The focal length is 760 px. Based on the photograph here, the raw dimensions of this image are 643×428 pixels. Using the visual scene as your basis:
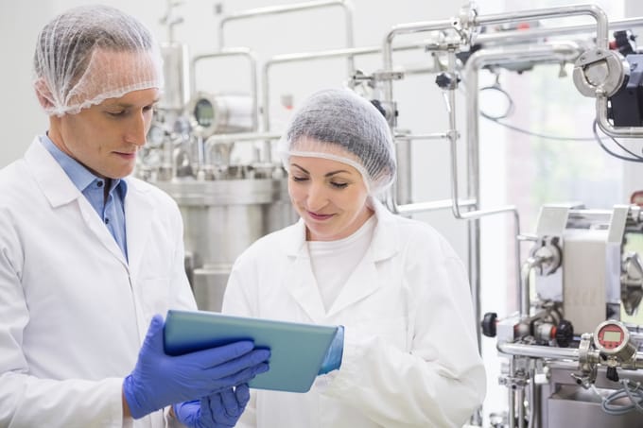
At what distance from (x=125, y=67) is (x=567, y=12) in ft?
3.25

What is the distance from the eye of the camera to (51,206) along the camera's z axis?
1.25 m

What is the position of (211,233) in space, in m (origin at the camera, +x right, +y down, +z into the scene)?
(-0.39, 0.07, 2.70)

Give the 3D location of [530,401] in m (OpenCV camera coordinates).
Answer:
(0.46, 0.41, 1.65)

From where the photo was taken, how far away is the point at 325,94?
1431 millimetres

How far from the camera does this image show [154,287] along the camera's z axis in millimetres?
1353

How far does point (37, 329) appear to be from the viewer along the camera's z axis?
1.20 meters

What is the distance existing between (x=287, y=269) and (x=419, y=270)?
247 millimetres

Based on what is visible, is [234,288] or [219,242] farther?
[219,242]

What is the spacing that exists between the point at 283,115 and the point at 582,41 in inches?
56.1

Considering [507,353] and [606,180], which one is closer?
[507,353]

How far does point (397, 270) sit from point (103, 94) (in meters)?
0.60

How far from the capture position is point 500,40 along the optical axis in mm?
2119

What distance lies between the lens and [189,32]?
3.69 metres

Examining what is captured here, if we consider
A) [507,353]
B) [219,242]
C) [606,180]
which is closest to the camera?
[507,353]

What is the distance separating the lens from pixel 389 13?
319 centimetres

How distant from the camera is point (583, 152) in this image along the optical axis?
4082 millimetres

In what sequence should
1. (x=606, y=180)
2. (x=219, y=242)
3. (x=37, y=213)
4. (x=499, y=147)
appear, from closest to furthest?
(x=37, y=213)
(x=219, y=242)
(x=499, y=147)
(x=606, y=180)

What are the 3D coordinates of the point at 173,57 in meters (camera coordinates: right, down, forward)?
(-0.56, -0.60, 2.88)

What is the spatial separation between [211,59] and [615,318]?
255 centimetres

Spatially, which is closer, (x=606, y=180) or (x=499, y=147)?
(x=499, y=147)

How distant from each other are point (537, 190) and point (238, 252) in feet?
7.39

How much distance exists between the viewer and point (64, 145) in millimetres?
1297
